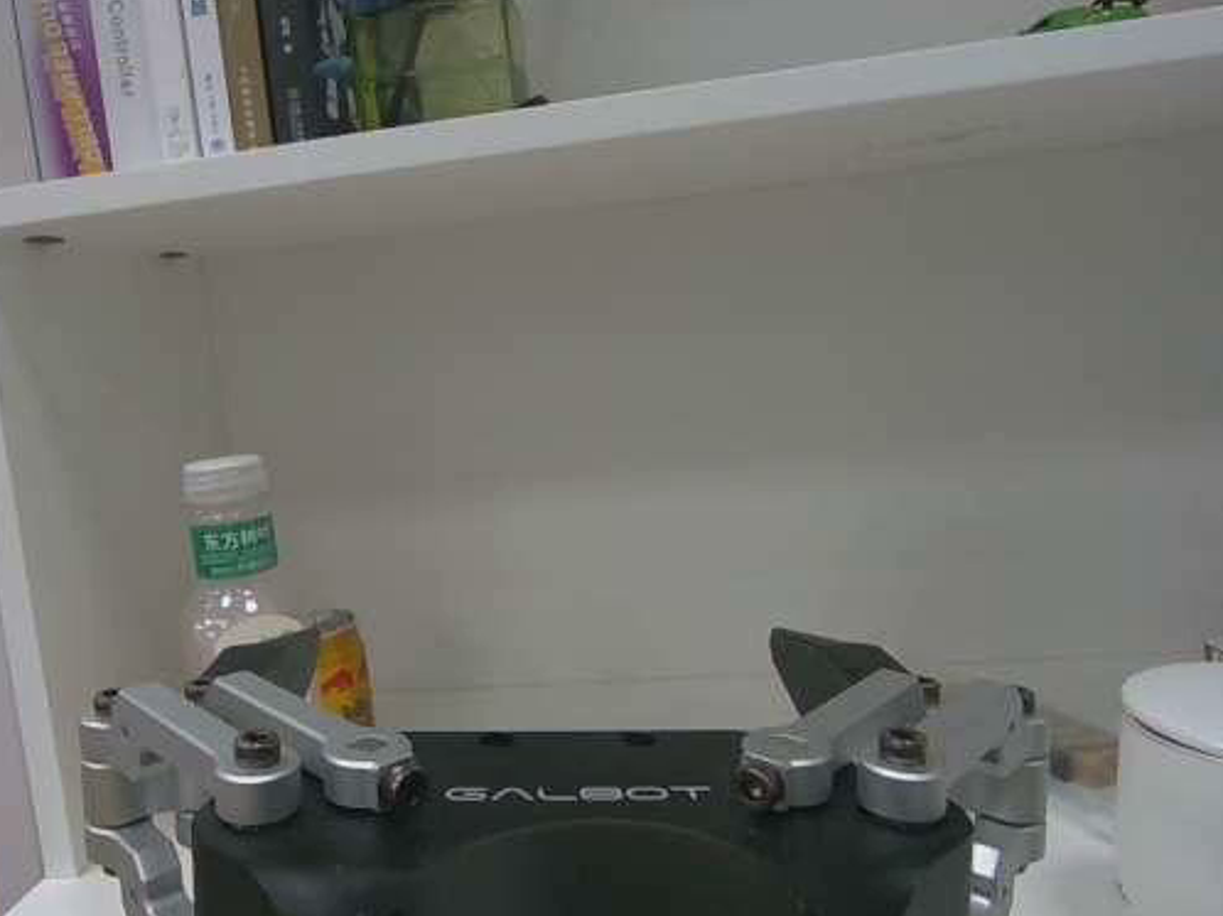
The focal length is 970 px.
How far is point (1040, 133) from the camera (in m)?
0.514
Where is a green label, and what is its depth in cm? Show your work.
Pixel: (229, 548)
Opposite edges: (196, 555), (273, 543)
Span in the image = √((273 - 196)² + (555 - 543)²) = 78 px
True span ≈ 3.8 cm
Depth = focal length · true span / span in the image = 970 · 3.8 / 78 = 47.3 cm
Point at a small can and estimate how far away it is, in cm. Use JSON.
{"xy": [342, 688], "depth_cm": 55.9}
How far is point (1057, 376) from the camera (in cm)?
60.7
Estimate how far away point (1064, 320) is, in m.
0.602
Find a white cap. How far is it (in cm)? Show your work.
Pixel: (212, 480)
Opposite edges: (182, 483), (265, 474)
Span in the image = √((265 - 182)² + (483 - 474)²) = 83 px
True span ≈ 4.1 cm
Depth = focal length · true span / span in the image = 970 · 4.1 / 83 = 47.9 cm
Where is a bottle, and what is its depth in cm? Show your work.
Pixel: (440, 55)
Opposite edges: (353, 44), (519, 21)
Span in the image = √((519 - 353)² + (44 - 21)²) = 168 px
True span ≈ 9.2 cm
Depth = focal length · true span / span in the image = 970 · 9.2 / 168 = 53.1 cm
